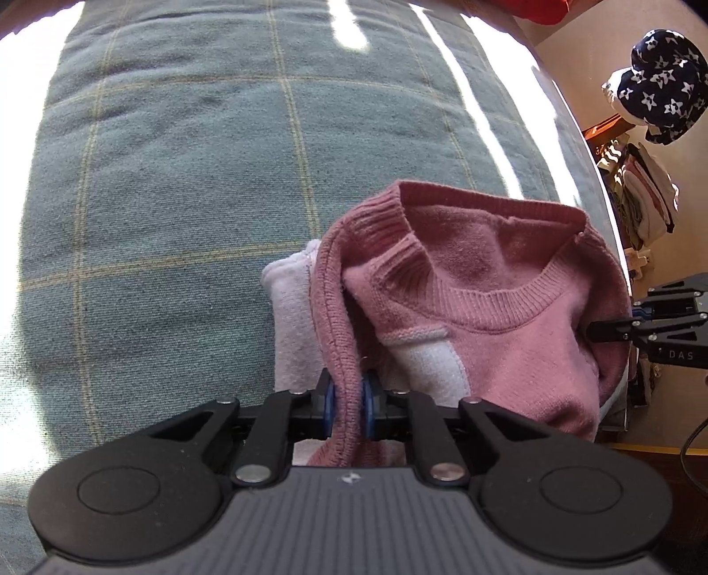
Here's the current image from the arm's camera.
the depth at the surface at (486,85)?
34.7 cm
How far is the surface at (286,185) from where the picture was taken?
21.4 cm
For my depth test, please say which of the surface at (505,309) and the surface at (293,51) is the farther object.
the surface at (293,51)
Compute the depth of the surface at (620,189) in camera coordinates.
73.2 cm
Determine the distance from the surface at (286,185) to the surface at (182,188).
7.1 cm
